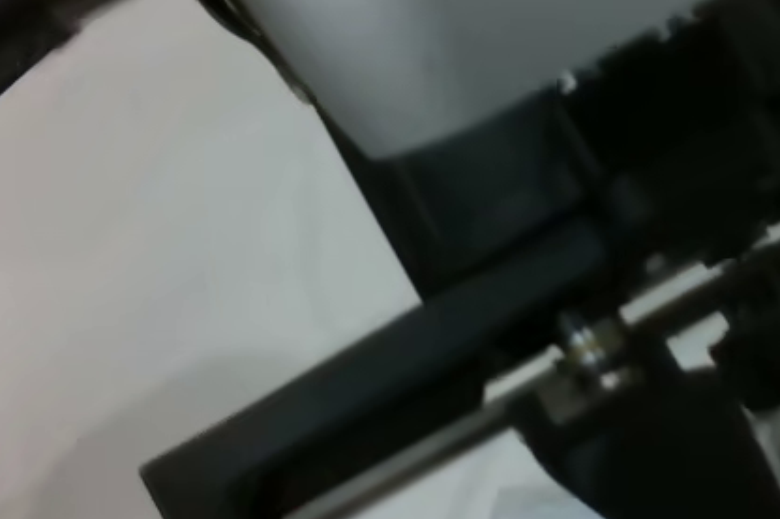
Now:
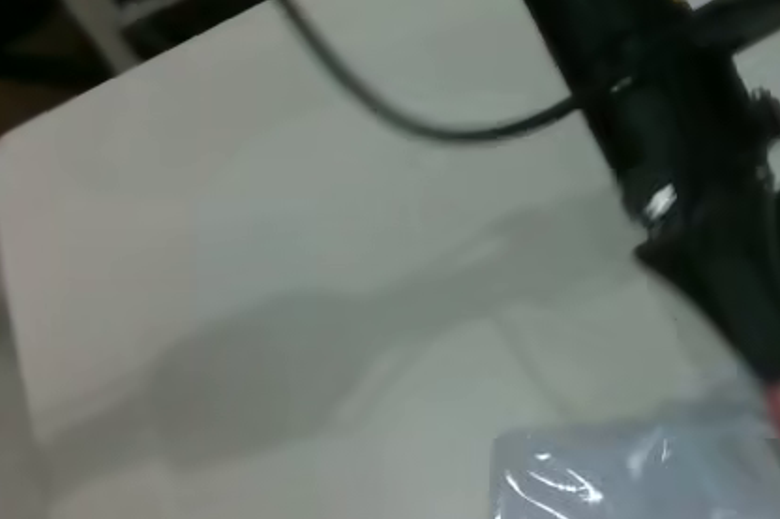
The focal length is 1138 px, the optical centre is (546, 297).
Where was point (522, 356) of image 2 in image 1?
hidden
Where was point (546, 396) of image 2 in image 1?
hidden
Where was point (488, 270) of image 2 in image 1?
hidden
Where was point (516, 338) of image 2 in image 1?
hidden
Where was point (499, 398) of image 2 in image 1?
hidden
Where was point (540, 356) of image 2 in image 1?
hidden
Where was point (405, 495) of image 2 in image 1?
out of view
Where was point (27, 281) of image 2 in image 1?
out of view
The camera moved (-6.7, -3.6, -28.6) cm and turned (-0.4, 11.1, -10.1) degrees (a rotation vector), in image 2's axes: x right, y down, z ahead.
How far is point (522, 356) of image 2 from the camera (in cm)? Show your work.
Same point in image 1: hidden, so can't triangulate
Estimated depth ≈ 65.4 cm
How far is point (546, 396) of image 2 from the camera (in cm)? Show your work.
Same point in image 1: hidden, so can't triangulate
Estimated depth ≈ 63.7 cm
